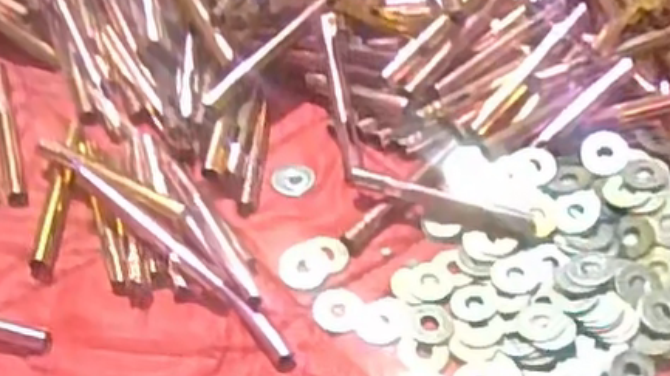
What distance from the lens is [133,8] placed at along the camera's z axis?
0.53m

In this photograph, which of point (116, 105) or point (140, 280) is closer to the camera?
point (140, 280)

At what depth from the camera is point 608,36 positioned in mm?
505

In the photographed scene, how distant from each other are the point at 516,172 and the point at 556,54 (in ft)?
0.23

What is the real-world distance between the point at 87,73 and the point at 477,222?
0.719 feet

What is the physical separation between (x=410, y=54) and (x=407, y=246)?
0.351 feet

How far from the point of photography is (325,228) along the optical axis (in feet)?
1.52

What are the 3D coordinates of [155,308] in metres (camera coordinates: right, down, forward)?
(-0.080, 0.054, 0.429)

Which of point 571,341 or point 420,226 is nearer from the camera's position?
point 571,341

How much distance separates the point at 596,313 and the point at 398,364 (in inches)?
3.60

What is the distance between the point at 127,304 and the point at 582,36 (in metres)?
0.27

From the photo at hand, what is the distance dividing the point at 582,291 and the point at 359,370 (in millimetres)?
107

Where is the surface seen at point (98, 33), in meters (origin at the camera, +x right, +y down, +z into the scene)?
(-0.128, -0.083, 0.530)

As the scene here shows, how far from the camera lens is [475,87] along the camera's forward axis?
0.50m

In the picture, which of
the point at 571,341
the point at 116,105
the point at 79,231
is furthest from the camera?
the point at 116,105

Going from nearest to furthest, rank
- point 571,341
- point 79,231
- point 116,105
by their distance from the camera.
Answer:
point 571,341, point 79,231, point 116,105

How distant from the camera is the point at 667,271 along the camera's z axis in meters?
0.44

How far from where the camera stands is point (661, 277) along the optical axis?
435mm

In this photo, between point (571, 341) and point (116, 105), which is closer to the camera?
point (571, 341)

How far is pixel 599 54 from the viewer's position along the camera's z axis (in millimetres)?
501

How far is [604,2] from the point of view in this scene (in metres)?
0.52

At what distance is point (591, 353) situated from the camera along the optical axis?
1.355 feet

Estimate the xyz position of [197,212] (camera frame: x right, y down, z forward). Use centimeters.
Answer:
(-6.4, 1.2, 44.9)
